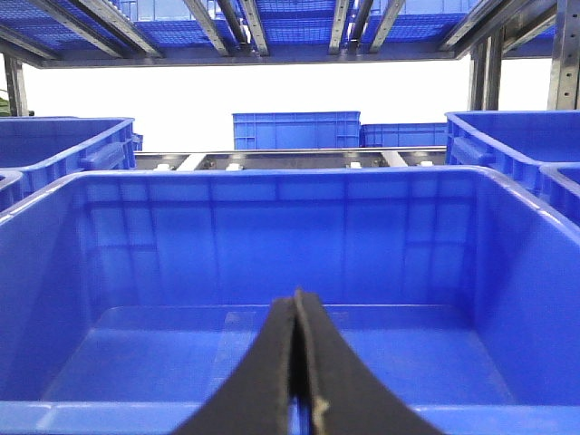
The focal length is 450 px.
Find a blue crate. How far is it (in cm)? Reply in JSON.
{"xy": [314, 129], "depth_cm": 151.7}
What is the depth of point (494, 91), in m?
1.938
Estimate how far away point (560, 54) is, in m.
1.257
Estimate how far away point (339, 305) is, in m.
0.504
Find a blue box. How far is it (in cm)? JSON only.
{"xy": [375, 135], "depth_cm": 185.9}
